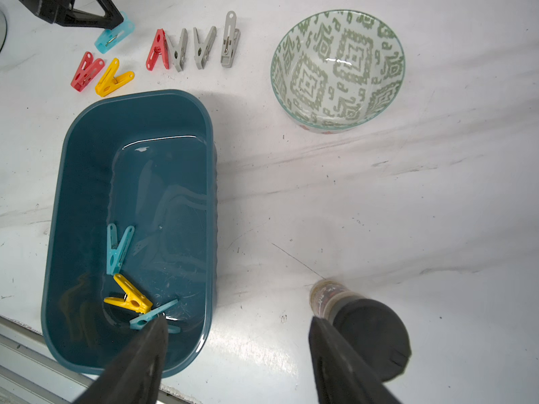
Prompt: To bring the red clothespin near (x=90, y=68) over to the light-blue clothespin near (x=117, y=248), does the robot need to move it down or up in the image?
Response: Down.

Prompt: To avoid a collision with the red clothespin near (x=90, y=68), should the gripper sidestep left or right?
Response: Right.

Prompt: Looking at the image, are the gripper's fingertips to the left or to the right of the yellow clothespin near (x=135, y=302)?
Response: Right.

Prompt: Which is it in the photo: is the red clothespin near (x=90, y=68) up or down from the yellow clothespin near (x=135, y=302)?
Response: Up.

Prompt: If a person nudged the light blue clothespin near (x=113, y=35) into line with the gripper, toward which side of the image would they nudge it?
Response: Right.

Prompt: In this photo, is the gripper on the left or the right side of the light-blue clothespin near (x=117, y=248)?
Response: Right.

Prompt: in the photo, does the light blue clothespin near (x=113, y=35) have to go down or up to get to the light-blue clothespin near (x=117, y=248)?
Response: Down.

